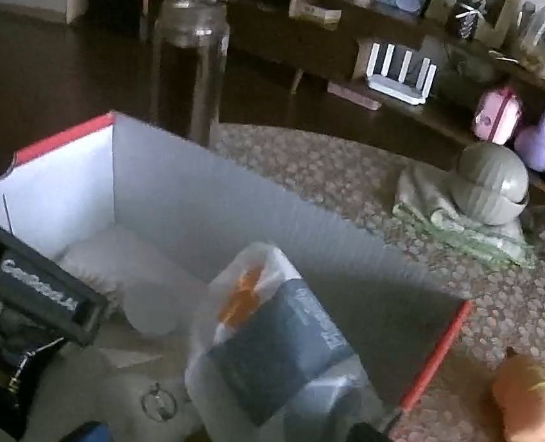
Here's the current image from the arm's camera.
1. From the point at 47,7, how far is the point at 511,398?
(a) 3.29 m (b) 6.87 m (c) 0.75 m (d) 1.57 m
(a) 3.29 m
2. Could you check if the point at 310,13 is closer to the camera than 0.73 m?
(a) No (b) Yes
(a) No
3. Estimate how far from the lens the point at 289,8 is.
(a) 3.66 m (b) 1.86 m
(b) 1.86 m
4. Out of the point at 47,7 and the point at 275,307, which is closer in?
(a) the point at 47,7 (b) the point at 275,307
(b) the point at 275,307
5. Give the depth of the point at 443,92 relative to the camera.
(a) 1.88 m (b) 1.18 m
(a) 1.88 m
6. hey which is further back, the point at 98,85 or the point at 511,398
(a) the point at 511,398 (b) the point at 98,85
(b) the point at 98,85
7. Can you measure the point at 443,92 to the point at 275,307?
(a) 1.91 m (b) 1.34 m (c) 0.66 m (d) 0.94 m
(a) 1.91 m
